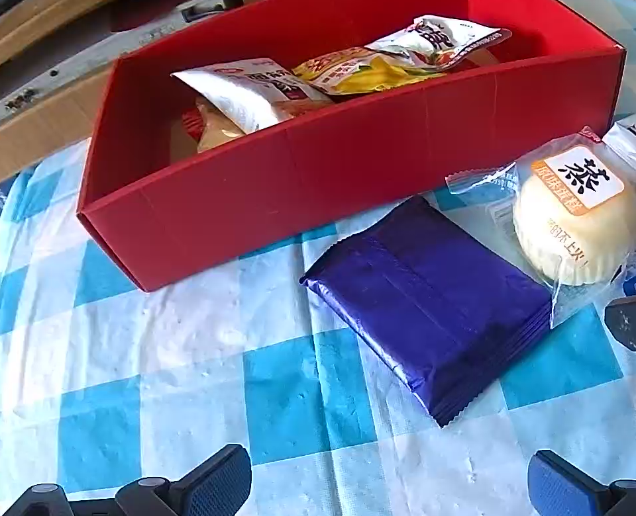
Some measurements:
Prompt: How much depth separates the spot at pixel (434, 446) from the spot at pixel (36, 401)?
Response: about 6.1 centimetres

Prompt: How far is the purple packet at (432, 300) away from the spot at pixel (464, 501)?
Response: about 8.7 centimetres

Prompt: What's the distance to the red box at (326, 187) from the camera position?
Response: about 24.5 centimetres

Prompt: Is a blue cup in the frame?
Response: no

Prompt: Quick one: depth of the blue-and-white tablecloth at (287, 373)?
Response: about 21.8 centimetres

